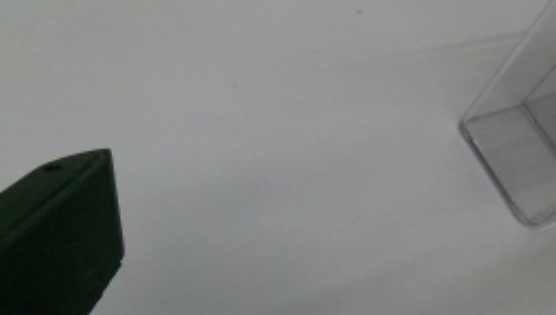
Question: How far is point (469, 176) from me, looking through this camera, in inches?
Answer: About 8.0 in

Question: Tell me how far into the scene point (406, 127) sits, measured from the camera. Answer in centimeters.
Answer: About 21.1 cm

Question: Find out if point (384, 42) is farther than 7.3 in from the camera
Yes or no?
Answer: Yes

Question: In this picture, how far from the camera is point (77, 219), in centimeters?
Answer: About 7.7 cm

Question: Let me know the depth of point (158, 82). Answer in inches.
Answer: About 8.1 in

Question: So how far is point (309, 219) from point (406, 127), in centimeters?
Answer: About 6.6 cm

